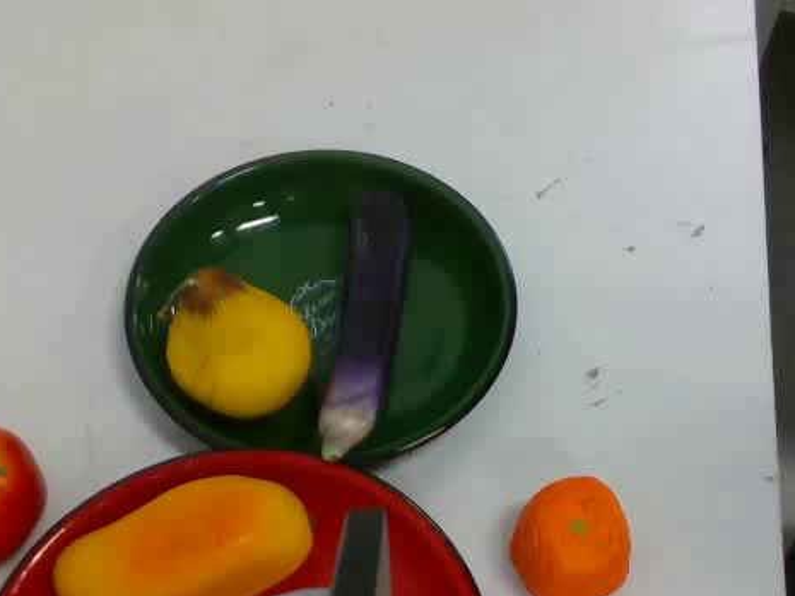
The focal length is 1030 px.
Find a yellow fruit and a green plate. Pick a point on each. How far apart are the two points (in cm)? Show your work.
Yellow fruit: pixel (236, 342), depth ~ 53.3 cm
Green plate: pixel (267, 221), depth ~ 65.0 cm
Gap across the image ~ 8.4 cm
Depth gap = 65.0 - 53.3 = 11.7 cm
Distance = sqrt(gap across the image**2 + depth gap**2) = sqrt(8.4**2 + 11.7**2) = 14.4 cm
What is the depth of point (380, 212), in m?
0.62
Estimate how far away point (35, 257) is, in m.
0.63
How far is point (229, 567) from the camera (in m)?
0.48
